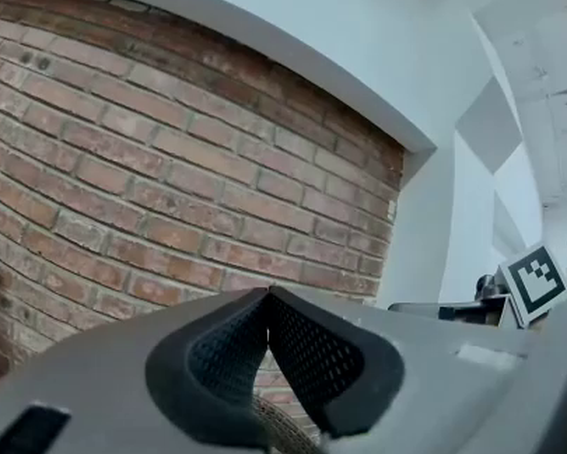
[request] Does the gap between the lens and point column 433, row 121 exceed 20 cm?
[reply] Yes
[request] Does the gap between the lens and point column 174, row 233 exceed 90 cm?
[reply] No
[request] Does the gap between the lens and point column 331, row 53 exceed 20 cm?
[reply] Yes
[request] Does the gap between the lens and point column 270, row 149 exceed 30 cm?
[reply] Yes
[request] Does the gap between the lens and point column 388, row 245 exceed 30 cm?
[reply] Yes
